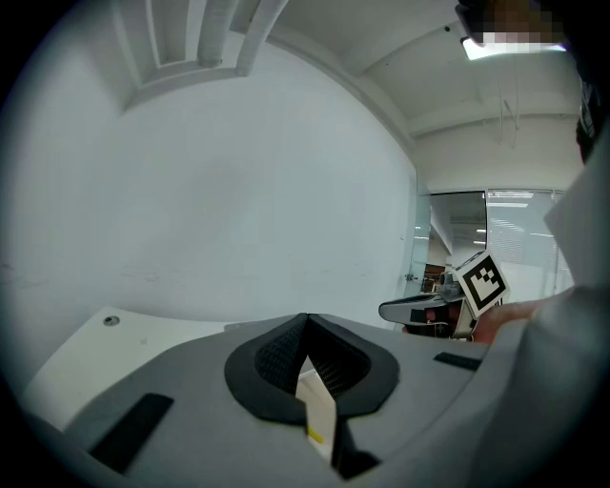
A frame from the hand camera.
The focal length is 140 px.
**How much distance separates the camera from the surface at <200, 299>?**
The surface at <200, 299> lies at roughly 51.5 centimeters from the camera.

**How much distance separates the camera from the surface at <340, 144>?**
The surface at <340, 144> lies at roughly 83.9 centimeters from the camera.

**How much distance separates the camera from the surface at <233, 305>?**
The surface at <233, 305> lies at roughly 59.3 centimeters from the camera.

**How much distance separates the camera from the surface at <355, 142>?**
The surface at <355, 142> lies at roughly 91.0 centimeters from the camera.

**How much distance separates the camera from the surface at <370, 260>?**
The surface at <370, 260> lies at roughly 108.9 centimeters from the camera.

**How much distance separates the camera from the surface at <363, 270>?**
The surface at <363, 270> lies at roughly 105.2 centimeters from the camera.

